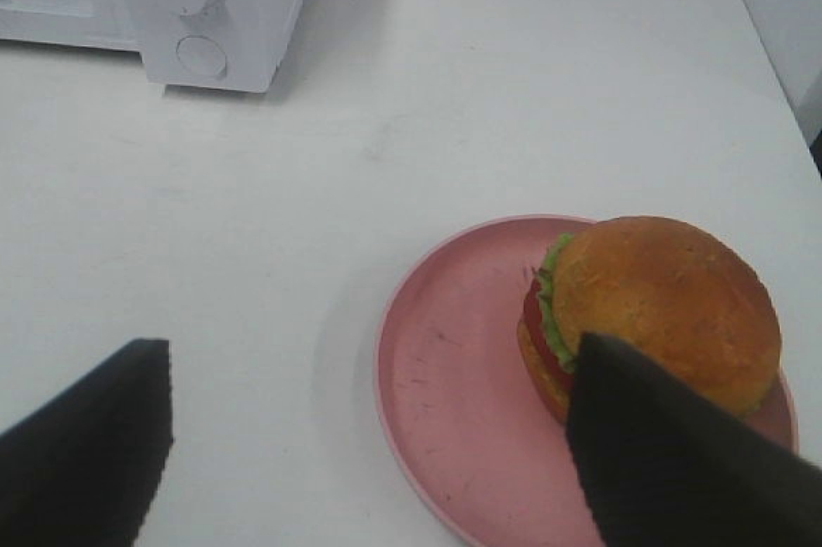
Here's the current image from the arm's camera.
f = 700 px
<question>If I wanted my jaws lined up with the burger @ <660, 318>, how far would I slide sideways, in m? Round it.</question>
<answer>Close to 0.13 m right.</answer>
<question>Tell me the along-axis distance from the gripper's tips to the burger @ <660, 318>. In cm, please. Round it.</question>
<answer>About 16 cm.</answer>
